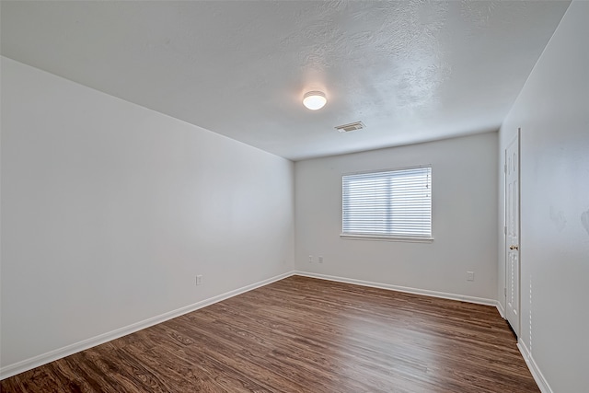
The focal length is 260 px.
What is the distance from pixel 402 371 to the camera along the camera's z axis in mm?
2113

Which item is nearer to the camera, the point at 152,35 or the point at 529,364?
the point at 152,35

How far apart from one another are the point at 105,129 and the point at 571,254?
3864mm

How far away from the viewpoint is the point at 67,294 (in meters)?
2.35

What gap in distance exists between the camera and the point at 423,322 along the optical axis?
3053mm

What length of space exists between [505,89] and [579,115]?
1.27 metres

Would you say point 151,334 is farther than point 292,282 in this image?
No

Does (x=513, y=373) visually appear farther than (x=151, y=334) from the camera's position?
No

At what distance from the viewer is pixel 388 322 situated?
3.06m

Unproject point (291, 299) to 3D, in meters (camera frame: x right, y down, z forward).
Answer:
(-0.05, 1.56, 3.92)

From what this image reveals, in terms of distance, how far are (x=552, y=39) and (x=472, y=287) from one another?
327 cm

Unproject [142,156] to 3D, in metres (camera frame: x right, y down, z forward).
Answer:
(-1.74, -0.46, 2.96)

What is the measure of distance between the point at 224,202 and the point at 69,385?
250 centimetres

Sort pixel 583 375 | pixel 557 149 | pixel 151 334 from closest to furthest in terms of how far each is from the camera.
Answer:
pixel 583 375
pixel 557 149
pixel 151 334

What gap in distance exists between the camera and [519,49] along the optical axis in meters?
1.87

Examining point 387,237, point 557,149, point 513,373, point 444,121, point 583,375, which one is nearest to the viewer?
point 583,375

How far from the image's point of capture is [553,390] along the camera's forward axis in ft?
5.54

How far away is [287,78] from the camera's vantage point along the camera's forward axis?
7.51ft

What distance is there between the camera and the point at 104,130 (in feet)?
8.67

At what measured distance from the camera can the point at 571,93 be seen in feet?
5.00

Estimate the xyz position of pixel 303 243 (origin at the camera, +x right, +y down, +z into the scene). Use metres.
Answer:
(0.18, 0.99, 5.48)

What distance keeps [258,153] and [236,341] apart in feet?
10.1

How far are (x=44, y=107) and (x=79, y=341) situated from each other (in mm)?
2139
